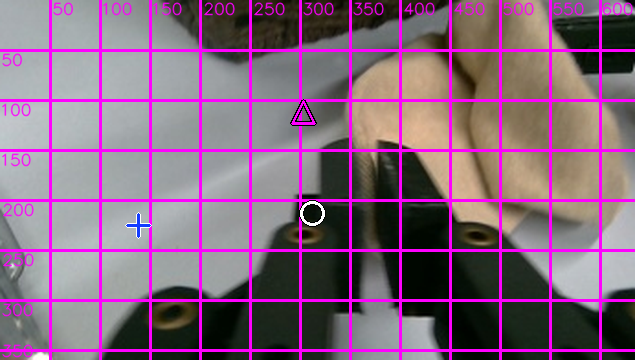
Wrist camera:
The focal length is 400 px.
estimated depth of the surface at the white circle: 0.085 meters
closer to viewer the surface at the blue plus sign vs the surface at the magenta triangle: The surface at the blue plus sign
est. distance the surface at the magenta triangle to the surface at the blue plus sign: 0.069 meters
